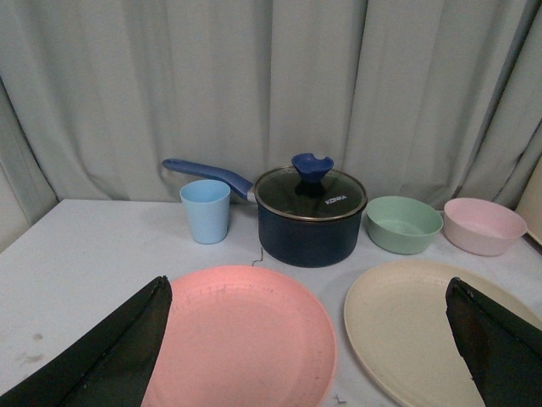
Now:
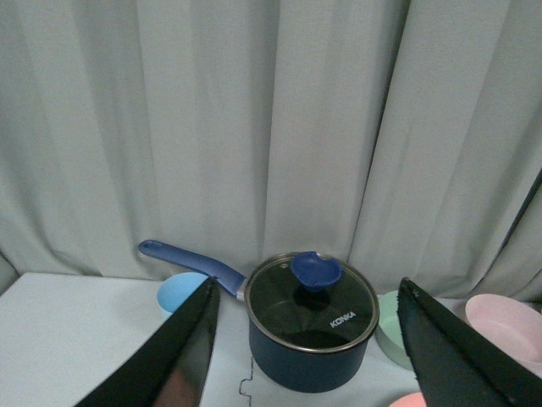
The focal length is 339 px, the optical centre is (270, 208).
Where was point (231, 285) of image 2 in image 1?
[242, 187]
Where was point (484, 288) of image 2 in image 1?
[463, 195]
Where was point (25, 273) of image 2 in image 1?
[64, 199]
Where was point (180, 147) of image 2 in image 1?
[197, 65]
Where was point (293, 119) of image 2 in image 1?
[289, 35]
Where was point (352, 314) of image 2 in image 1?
[344, 197]
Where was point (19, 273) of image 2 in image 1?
[59, 199]
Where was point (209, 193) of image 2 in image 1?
[222, 109]
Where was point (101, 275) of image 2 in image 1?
[128, 198]
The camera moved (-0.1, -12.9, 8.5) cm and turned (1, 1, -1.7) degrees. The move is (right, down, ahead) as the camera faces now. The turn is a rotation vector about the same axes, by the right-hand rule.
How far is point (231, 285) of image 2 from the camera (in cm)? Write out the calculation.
Same point in image 1: (242, 187)
Lens distortion: small
Corrected for the turn = (242, 187) rotated by (-1, -1, 1.7) degrees = (237, 192)
Parallax in y = 192 - 285 = -93 px
Pixels from centre = 192 - 208 = -16 px
Depth = (focal length × move down - pixels from centre × move ahead) / parallax = (339 × (-12.9) - (-16) × 8.5) / (-93) = (-4373.1 - (-136)) / (-93) = -4237.1 / (-93) = 45.6 cm
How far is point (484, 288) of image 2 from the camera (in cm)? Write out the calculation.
Same point in image 1: (463, 195)
Lens distortion: small
Corrected for the turn = (463, 195) rotated by (-1, -1, 1.7) degrees = (455, 207)
Parallax in y = 207 - 288 = -81 px
Pixels from centre = 207 - 208 = -1 px
Depth = (focal length × move down - pixels from centre × move ahead) / parallax = (339 × (-12.9) - (-1) × 8.5) / (-81) = (-4373.1 - (-8.5)) / (-81) = -4364.6 / (-81) = 53.9 cm
